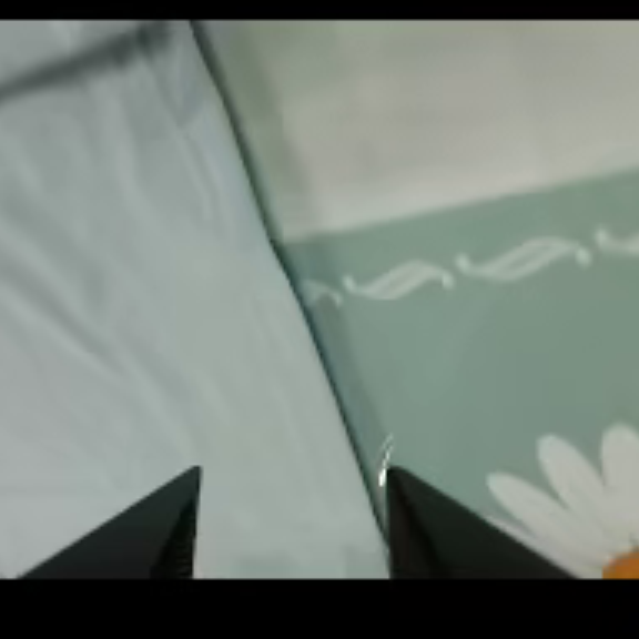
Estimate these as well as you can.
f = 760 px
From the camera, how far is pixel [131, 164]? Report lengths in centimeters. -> 24.4 centimeters
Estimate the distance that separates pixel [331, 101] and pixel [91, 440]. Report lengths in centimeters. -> 19.0 centimeters
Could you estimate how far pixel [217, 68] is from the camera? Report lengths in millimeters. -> 216 millimeters
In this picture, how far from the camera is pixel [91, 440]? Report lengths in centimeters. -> 32.2 centimeters
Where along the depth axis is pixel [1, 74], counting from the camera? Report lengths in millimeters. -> 251 millimeters
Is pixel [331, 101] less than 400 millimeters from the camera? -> yes
